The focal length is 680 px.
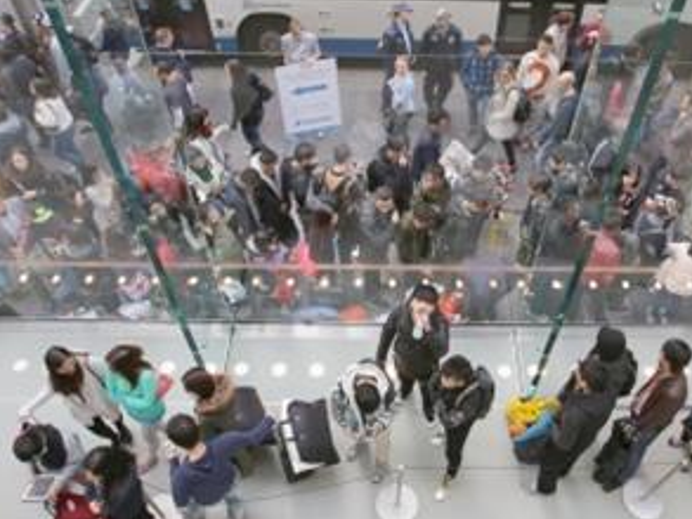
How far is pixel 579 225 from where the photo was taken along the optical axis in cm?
457

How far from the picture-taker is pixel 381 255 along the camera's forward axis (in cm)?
542

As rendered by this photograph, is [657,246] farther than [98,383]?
Yes

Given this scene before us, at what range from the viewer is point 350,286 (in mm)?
4910

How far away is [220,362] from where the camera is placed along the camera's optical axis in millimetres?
5031

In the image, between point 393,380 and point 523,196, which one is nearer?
point 393,380

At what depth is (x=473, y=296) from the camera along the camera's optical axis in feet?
15.9

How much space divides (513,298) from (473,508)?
4.87 feet

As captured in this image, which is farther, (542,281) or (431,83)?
(431,83)

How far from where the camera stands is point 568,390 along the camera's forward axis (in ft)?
12.5

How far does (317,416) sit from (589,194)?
8.30ft

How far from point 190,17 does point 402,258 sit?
4.85 metres

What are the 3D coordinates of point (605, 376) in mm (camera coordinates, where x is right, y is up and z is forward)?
(1373, -614, 3467)

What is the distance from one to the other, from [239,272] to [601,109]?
3.08 m

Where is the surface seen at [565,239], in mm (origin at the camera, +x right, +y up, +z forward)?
(1516, 139, 4540)

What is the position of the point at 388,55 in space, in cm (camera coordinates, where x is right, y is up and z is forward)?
(49, 223, 738)

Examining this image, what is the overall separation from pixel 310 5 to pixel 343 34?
0.54 m

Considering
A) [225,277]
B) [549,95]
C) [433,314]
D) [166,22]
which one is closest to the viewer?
[433,314]

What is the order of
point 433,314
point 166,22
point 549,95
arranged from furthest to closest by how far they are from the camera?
1. point 166,22
2. point 549,95
3. point 433,314

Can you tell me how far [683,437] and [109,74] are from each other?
13.6 ft

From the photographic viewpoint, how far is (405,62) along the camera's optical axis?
6657 millimetres

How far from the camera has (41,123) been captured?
6.26 m

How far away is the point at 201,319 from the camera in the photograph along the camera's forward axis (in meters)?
5.05
